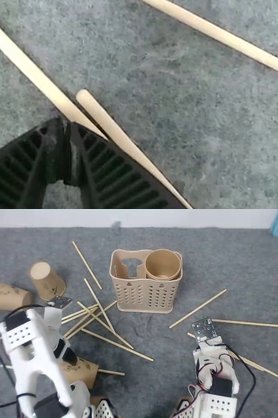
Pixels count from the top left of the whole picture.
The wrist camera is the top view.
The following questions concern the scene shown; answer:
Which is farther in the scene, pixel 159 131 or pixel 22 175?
pixel 159 131

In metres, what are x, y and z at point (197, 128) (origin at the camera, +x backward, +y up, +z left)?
(-0.183, -0.010, -0.026)

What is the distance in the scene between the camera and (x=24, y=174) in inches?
4.09

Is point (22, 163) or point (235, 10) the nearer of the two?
point (22, 163)

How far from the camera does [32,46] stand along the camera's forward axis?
15.5 centimetres

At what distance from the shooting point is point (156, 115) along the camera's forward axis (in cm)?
17.5

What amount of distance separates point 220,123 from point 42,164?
0.101 m

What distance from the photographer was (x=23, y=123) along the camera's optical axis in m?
0.149

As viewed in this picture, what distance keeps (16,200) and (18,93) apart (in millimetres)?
64

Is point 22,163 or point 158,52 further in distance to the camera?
point 158,52

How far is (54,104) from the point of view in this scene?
0.153 metres

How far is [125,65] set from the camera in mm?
172

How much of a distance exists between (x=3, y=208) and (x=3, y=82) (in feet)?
0.228

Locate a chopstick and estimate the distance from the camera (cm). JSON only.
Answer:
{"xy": [24, 67], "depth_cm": 15.0}

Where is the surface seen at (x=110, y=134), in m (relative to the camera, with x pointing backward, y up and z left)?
(-0.161, -0.012, 0.011)

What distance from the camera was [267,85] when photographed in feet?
0.669

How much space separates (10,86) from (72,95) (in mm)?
25

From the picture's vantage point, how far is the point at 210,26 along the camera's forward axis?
0.624ft
